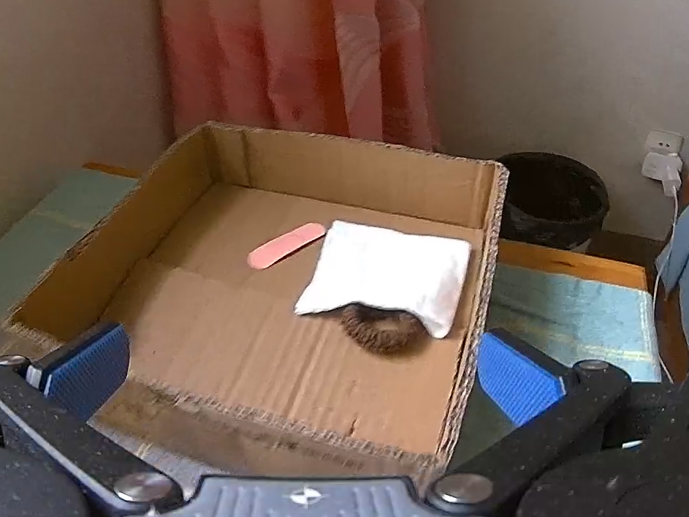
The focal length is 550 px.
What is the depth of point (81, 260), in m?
0.33
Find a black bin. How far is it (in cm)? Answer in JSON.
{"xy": [557, 201], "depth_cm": 104.5}
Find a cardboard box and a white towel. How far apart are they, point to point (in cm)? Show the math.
Cardboard box: at (236, 383), depth ≈ 31.4 cm
White towel: at (378, 268), depth ≈ 37.4 cm
Difference in the image plane ≈ 11.2 cm
Depth difference = 37.4 − 31.4 = 6.0 cm
Distance = √(difference in the image plane² + depth difference²) = √(11.2² + 6.0²) = 12.7 cm
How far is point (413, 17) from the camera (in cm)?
78.0
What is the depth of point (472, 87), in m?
1.04
